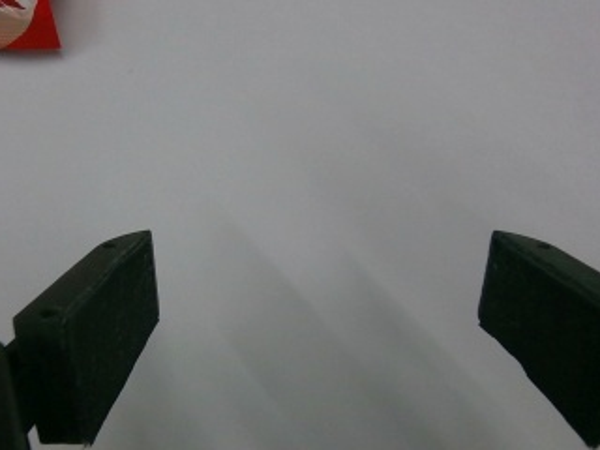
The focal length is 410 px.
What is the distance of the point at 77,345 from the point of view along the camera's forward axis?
6.2 centimetres

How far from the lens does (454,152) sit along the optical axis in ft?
0.546

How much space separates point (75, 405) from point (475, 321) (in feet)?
0.388

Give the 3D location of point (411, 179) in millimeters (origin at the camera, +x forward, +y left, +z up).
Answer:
(158, -43, 18)

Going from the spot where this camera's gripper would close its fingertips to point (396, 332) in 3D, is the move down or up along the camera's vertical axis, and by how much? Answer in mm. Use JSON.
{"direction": "down", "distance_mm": 28}

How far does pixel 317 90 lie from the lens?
0.174 m

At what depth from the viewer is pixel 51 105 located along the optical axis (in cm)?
15.8

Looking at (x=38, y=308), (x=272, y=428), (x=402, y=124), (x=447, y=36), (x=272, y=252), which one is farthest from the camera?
(x=447, y=36)

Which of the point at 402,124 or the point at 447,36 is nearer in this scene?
the point at 402,124

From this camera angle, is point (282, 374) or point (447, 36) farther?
point (447, 36)

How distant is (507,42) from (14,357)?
0.228 m

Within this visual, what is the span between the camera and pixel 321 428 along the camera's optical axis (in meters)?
0.117

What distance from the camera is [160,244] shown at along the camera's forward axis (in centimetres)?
13.6

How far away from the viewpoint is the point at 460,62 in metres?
0.191

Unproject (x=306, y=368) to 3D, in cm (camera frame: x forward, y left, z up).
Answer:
(12.3, -0.2, -4.3)

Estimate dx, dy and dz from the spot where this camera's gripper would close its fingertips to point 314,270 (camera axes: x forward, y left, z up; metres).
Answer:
(0.025, 0.000, -0.009)

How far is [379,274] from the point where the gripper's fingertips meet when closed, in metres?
0.037

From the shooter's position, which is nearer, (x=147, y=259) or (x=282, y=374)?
(x=147, y=259)

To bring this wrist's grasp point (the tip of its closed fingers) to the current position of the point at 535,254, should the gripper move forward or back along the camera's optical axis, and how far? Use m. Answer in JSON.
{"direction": "back", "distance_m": 0.030}

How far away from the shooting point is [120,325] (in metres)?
0.076

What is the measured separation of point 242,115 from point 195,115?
0.019 m

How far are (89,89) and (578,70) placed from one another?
0.221 metres

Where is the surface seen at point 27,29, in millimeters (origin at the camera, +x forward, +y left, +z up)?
(158, 110, 79)

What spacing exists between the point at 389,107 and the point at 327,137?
3.2cm

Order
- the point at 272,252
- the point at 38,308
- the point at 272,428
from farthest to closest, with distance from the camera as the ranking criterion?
the point at 272,252 → the point at 272,428 → the point at 38,308

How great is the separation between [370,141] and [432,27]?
0.265 feet

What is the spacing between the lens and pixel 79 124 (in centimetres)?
15.5
